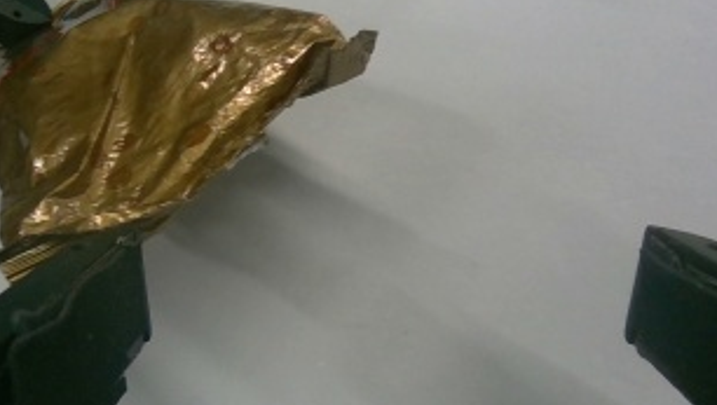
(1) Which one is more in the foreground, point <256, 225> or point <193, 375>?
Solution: point <193, 375>
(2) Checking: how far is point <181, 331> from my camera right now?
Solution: 146 millimeters
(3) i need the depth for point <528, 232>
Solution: 151 millimeters
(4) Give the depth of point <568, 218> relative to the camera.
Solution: 152 millimeters
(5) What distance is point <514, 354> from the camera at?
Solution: 134 millimeters
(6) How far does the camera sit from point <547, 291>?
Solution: 141 millimeters
